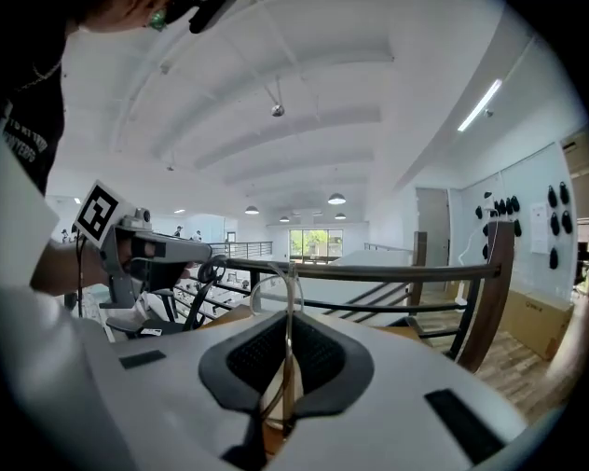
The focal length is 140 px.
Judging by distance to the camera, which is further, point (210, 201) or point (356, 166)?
point (210, 201)

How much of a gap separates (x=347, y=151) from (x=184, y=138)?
4.24 metres

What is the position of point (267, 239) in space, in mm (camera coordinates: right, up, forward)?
(-1245, -176, 6524)

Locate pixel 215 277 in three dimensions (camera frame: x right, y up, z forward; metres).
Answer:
(-0.483, -0.255, 0.777)

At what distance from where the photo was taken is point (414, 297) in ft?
5.20

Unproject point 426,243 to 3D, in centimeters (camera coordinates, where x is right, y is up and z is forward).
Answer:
(181.8, -10.2, 152.0)

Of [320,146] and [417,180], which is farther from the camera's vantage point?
[320,146]

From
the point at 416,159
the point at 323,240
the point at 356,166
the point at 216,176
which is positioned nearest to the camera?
the point at 416,159

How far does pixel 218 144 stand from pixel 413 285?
201.68 inches

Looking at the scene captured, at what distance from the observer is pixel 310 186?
17.697 feet

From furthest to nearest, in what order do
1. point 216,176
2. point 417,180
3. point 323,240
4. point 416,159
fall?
1. point 323,240
2. point 216,176
3. point 417,180
4. point 416,159

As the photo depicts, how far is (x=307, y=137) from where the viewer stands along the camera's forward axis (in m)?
3.02

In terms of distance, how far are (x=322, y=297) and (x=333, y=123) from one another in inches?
138.59

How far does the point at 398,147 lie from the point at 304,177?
340.6cm

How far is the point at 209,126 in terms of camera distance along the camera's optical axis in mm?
2441

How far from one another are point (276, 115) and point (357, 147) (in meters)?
2.63

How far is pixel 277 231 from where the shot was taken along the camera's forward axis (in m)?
6.50

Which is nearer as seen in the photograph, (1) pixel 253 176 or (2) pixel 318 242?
(1) pixel 253 176

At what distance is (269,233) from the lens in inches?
259.07

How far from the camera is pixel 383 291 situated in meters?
1.81

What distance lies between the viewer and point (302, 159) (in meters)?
3.90

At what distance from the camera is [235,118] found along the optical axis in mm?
2386

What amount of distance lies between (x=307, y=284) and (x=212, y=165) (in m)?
4.55
